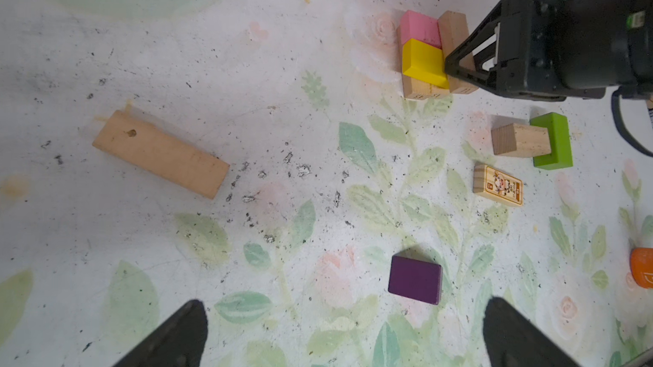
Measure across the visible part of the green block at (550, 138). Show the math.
Physical span ≈ 6.4 cm
Endpoints: (547, 114), (554, 169)
Span in the image = √((554 - 547)² + (169 - 114)²) = 55 px
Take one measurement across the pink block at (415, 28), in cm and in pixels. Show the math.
Physical span ≈ 4.1 cm
Endpoints: (399, 28), (438, 29)
Span in the image = √((438 - 399)² + (29 - 28)²) = 39 px
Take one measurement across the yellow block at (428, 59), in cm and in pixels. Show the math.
Physical span ≈ 3.5 cm
Endpoints: (421, 80), (433, 46)
Span in the image = √((433 - 421)² + (80 - 46)²) = 36 px
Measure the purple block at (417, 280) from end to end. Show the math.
Physical span ≈ 4.2 cm
Endpoints: (390, 274), (440, 285)
Span in the image = √((440 - 390)² + (285 - 274)²) = 51 px
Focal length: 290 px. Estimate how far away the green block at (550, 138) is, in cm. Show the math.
Distance = focal length × physical span / span in the image = 290 × 6.4 / 55 = 33.7 cm
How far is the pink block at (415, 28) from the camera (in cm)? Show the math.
Distance = focal length × physical span / span in the image = 290 × 4.1 / 39 = 30.5 cm
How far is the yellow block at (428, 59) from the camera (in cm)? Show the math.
Distance = focal length × physical span / span in the image = 290 × 3.5 / 36 = 28.2 cm
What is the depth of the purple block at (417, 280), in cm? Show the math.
Distance = focal length × physical span / span in the image = 290 × 4.2 / 51 = 23.9 cm
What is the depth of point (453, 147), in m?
0.312
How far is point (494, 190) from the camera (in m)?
0.304
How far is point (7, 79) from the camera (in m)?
0.173
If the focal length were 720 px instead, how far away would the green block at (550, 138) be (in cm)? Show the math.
Distance = focal length × physical span / span in the image = 720 × 6.4 / 55 = 83.8 cm
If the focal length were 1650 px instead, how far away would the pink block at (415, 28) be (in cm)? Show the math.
Distance = focal length × physical span / span in the image = 1650 × 4.1 / 39 = 173.5 cm
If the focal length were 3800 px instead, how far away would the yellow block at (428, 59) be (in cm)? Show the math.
Distance = focal length × physical span / span in the image = 3800 × 3.5 / 36 = 369.4 cm
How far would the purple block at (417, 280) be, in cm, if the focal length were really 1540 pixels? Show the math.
Distance = focal length × physical span / span in the image = 1540 × 4.2 / 51 = 126.8 cm
